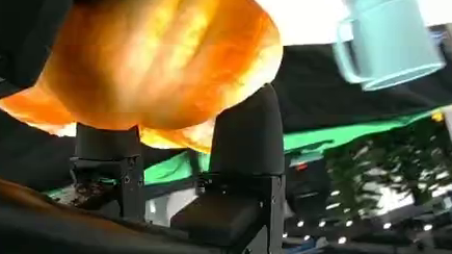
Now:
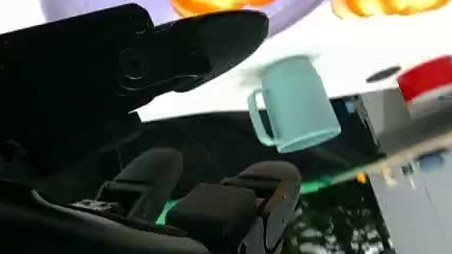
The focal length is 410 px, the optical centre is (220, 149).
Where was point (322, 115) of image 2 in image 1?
[419, 48]
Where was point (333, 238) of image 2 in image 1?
[398, 178]
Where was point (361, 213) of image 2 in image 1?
[430, 153]
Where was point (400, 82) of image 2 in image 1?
out of view
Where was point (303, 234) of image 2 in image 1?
[367, 173]
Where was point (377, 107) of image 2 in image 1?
out of view
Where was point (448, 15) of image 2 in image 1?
out of view
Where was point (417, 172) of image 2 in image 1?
out of view
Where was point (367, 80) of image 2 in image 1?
out of view
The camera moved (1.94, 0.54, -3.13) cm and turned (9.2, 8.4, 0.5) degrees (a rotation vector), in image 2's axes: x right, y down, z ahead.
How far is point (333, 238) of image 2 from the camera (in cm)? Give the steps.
Same point in image 1: (398, 178)
Lens distortion: small
Corrected for the turn = (398, 178) rotated by (-9.2, -8.4, -0.5) degrees = (334, 241)
Shift in y = 241 − 238 = 3 px, too small to triangulate
Depth by eye ≈ 424.3 cm
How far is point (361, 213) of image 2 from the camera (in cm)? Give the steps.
Same point in image 1: (430, 153)
Lens distortion: small
Corrected for the turn = (430, 153) rotated by (-9.2, -8.4, -0.5) degrees = (361, 216)
Shift in y = 216 − 213 = 3 px, too small to triangulate
Depth by eye ≈ 414.3 cm
